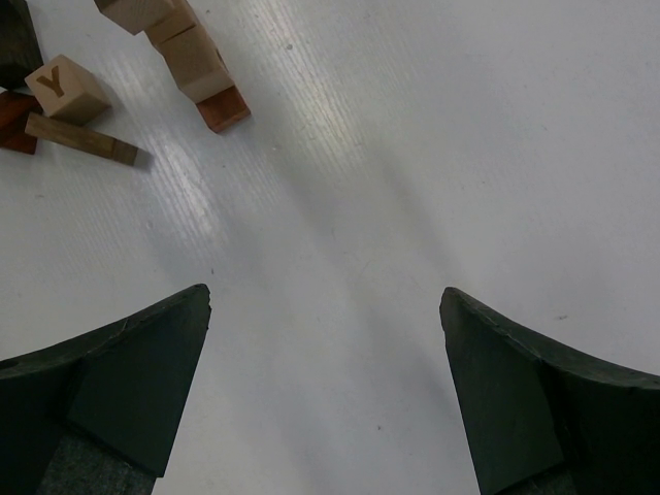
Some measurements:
To grasp the plain tan block seen at column 191, row 54, what opening width is needed in centimetres? No need to be exact. 3 cm
